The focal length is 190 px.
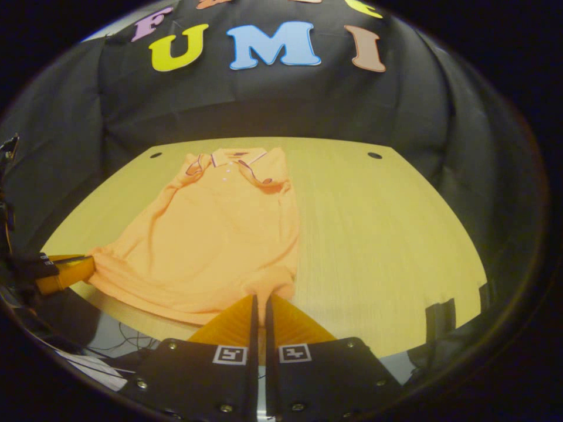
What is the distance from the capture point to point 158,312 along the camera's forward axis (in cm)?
16.3

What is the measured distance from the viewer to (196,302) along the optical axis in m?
0.188

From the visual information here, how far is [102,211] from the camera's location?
1.081 feet

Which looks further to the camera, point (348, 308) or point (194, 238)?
point (194, 238)

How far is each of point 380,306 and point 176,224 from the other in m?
0.363

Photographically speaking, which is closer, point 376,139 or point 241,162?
point 241,162

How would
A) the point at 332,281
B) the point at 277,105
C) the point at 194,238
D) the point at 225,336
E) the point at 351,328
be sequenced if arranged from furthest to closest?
the point at 277,105
the point at 194,238
the point at 332,281
the point at 351,328
the point at 225,336

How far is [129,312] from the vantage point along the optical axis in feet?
0.515

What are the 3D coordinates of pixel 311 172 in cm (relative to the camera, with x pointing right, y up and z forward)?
(7.5, 10.9, 45.9)

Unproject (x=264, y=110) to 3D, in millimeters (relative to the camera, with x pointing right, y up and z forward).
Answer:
(-54, 437, 623)

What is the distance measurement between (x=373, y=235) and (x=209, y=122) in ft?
2.419

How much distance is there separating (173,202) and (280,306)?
1.114 ft

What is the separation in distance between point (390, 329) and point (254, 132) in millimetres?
781

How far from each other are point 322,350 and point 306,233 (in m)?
0.242

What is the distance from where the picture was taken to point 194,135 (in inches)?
27.30

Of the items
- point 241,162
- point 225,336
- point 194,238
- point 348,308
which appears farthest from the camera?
point 241,162

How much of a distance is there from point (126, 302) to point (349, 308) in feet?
0.987

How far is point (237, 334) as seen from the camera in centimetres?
7.9

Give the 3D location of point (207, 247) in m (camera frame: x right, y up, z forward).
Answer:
(-0.113, -0.063, 0.269)

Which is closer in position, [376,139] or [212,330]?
[212,330]

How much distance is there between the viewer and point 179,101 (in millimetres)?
581

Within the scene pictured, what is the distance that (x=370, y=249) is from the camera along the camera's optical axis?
0.272 metres

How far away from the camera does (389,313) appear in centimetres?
18.5
